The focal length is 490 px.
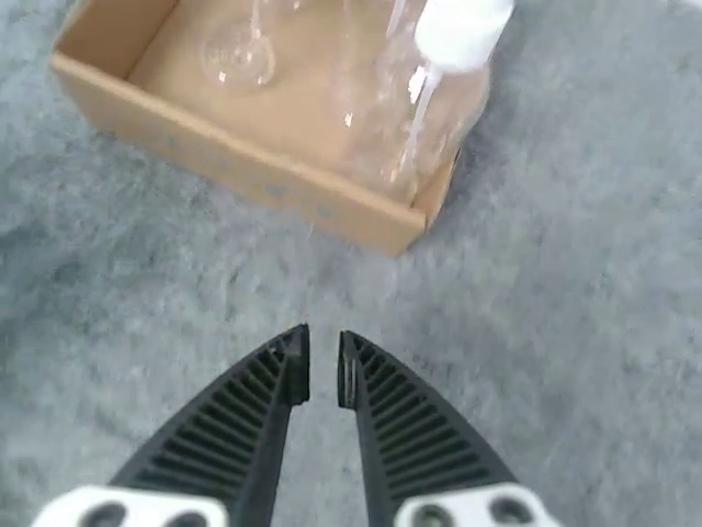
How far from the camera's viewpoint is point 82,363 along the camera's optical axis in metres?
0.206

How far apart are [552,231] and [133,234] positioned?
0.687 ft

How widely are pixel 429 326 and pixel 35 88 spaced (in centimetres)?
22.3

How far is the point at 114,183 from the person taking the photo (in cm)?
23.2

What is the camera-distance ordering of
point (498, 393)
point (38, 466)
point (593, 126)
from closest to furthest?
point (38, 466) → point (498, 393) → point (593, 126)

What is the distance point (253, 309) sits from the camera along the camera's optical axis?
22.5cm

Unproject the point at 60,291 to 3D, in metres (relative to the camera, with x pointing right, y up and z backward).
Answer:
(-0.129, -0.012, -0.213)

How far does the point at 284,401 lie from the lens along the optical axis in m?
0.112

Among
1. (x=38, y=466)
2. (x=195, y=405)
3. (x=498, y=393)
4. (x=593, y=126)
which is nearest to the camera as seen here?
(x=195, y=405)

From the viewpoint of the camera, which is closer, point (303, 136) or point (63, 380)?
point (63, 380)

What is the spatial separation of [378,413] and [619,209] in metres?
0.232

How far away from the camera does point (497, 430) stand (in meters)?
0.226

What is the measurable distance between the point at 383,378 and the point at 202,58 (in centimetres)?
21.7

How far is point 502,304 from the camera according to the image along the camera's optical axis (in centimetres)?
24.6

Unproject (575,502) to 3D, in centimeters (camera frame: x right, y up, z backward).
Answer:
(9.5, -10.6, -22.2)

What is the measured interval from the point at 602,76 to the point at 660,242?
110mm

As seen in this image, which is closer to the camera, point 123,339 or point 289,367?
point 289,367

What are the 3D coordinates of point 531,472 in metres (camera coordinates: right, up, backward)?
(0.076, -0.093, -0.223)

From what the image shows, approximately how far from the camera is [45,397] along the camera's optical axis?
199mm

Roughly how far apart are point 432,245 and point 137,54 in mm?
175

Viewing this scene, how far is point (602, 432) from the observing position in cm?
23.4

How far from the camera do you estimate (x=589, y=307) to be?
0.253 meters
